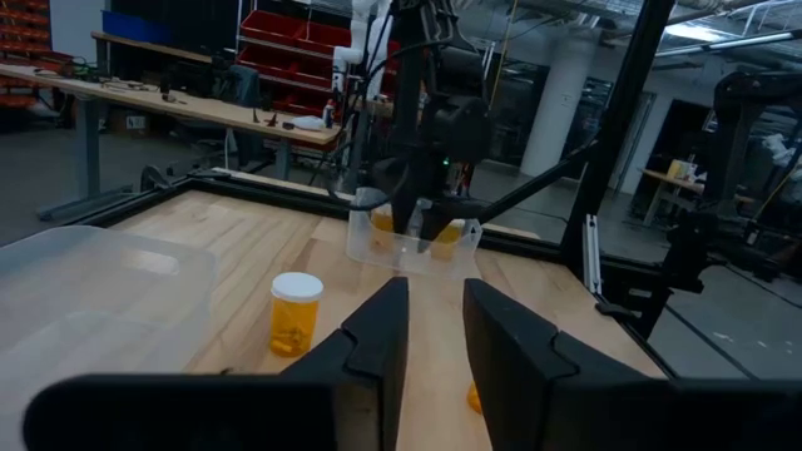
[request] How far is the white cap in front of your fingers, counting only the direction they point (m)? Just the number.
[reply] 0.230
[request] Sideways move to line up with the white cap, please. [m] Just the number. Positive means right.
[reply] -0.108
